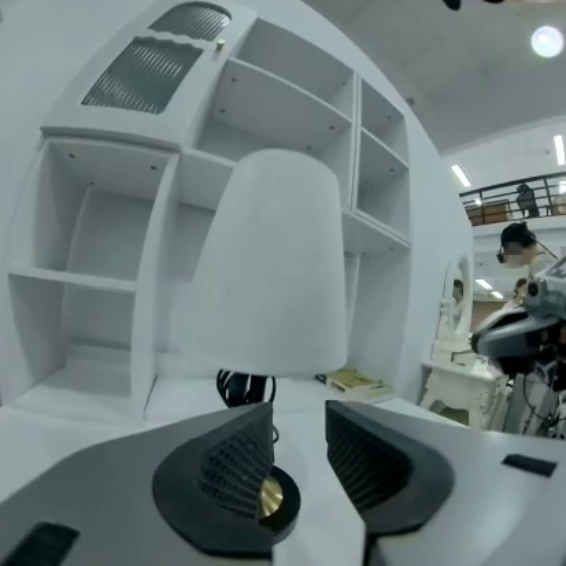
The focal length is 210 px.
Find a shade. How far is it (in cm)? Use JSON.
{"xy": [273, 263], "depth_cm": 12.9}
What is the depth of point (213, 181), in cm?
39.4
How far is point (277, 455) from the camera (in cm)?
29.9
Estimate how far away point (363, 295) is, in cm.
81.5
